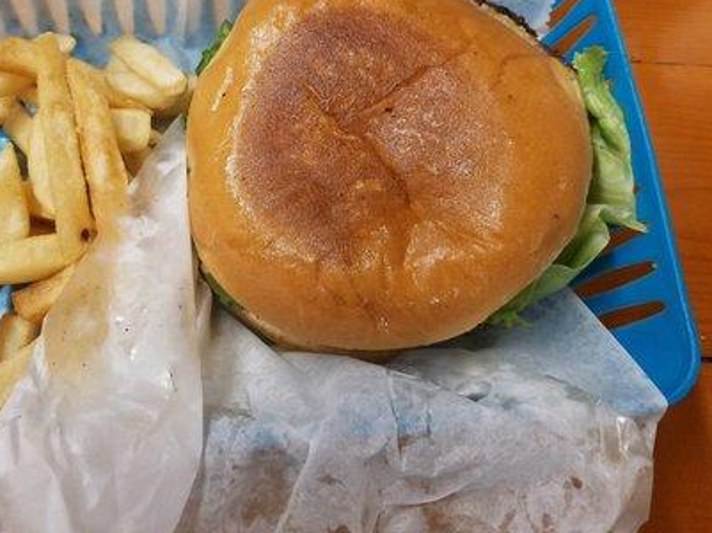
Operator: Looking at the basket ventilation hole located at column 615, row 278, how wide is it in centimeters?
Robot: 0.6 cm
Operator: How much distance lies between the burger located at column 396, row 162 and the green lettuce under bun located at column 599, row 192, point to point?
(A) 6.6 cm (B) 3.2 cm
Robot: (A)
Operator: How far away from the viewer does the burger located at column 396, row 162 sit?
(A) 31.9 cm (B) 47.3 cm
Robot: (A)
